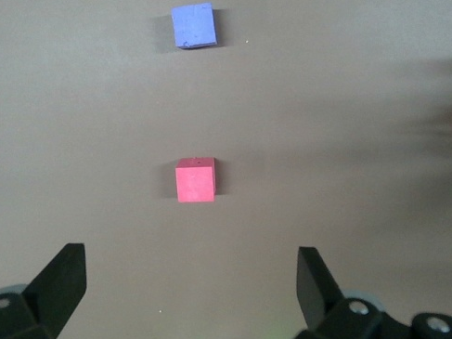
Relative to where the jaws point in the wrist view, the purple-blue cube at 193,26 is 7.3 inches up.
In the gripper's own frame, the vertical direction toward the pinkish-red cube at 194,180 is down.
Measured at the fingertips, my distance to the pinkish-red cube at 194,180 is 16.6 inches.
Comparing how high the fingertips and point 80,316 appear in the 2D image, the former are higher.
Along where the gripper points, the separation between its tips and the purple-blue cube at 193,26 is 15.6 inches.
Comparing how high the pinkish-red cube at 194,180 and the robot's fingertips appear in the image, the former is higher.
